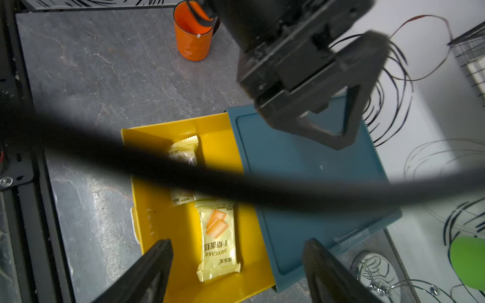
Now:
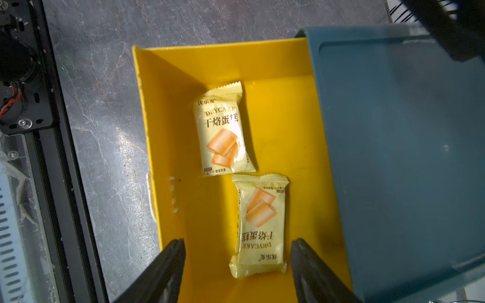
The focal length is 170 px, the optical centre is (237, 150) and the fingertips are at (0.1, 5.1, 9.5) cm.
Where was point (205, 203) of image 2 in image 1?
[176, 227]
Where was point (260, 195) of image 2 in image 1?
[215, 214]
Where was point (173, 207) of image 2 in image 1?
[151, 231]
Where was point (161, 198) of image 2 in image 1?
[142, 224]
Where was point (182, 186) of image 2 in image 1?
[156, 215]
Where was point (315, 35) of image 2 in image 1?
[232, 113]
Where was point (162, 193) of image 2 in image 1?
[143, 221]
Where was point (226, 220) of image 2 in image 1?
[192, 238]
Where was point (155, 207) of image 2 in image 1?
[139, 230]
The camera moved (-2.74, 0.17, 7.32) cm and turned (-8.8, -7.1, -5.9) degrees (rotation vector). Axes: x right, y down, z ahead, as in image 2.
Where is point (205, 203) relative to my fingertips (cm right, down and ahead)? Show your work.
Match in image 1: (176, 227)
Lens distortion: small, but non-square pixels can throw off triangulation
Depth ≈ 16.2 cm
Right of the camera ≈ -3.0 cm
Down from the camera ≈ 4.7 cm
Offset = (right, down, depth) - fingertips = (-3.0, 4.7, 16.2) - (0.1, 5.1, 9.5) = (-3.1, -0.4, 6.7) cm
Between the fingers? no
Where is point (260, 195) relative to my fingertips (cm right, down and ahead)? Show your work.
Match in image 1: (215, 214)
Lens distortion: small
Without the rotation = (215, 214) rotated by (8.8, 7.1, 5.9) degrees = (232, 184)
Shift in x = 232 - 260 = -28 px
Pixels from centre = 232 - 237 = -5 px
Depth = (focal length · move right - pixels from centre · move ahead) / shift = (170 · (-2.74) - (-5) · 7.32) / (-28) = (-465.8 - (-36.6)) / (-28) = -429.2 / (-28) = 15.3 cm
Right of the camera ≈ 2.1 cm
Down from the camera ≈ 3.8 cm
Offset = (right, down, depth) - fingertips = (2.1, 3.8, 15.3) - (0.1, 5.1, 9.5) = (2.0, -1.3, 5.8) cm
Between the fingers? no
